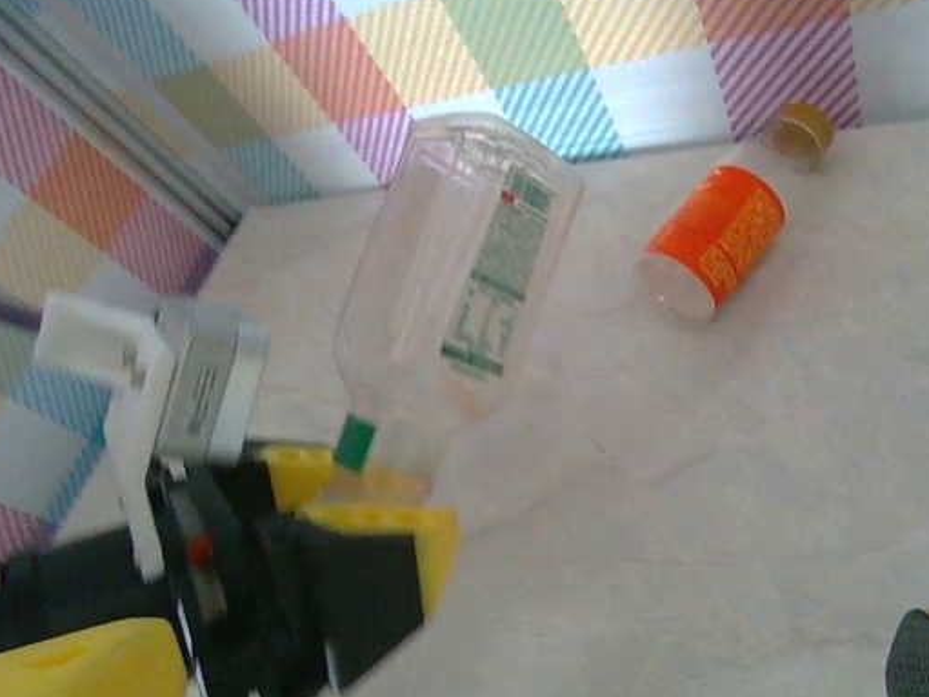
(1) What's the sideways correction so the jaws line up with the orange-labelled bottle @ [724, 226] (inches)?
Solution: right 4.5 inches
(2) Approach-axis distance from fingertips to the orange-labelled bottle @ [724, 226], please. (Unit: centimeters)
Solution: approximately 35.1 centimeters
